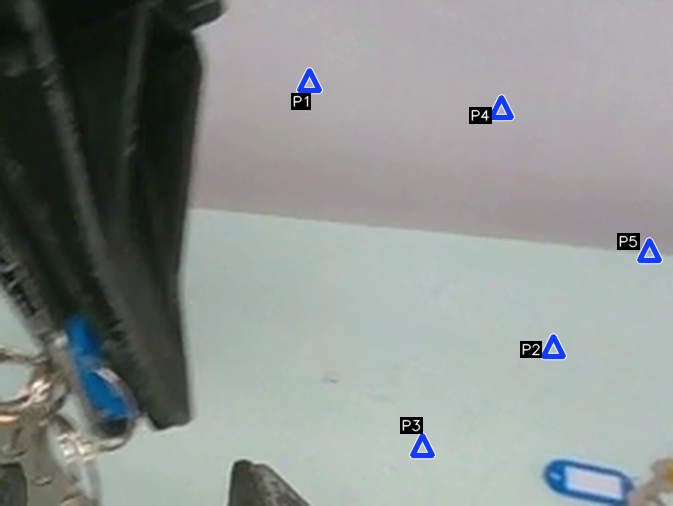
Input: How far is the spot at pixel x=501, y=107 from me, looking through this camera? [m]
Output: 0.827
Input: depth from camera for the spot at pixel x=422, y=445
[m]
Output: 0.601
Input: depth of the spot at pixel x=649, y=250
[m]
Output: 0.927
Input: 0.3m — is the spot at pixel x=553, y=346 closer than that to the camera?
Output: no
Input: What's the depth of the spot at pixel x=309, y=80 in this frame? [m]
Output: 0.789
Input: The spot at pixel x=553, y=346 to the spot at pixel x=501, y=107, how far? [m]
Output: 0.204
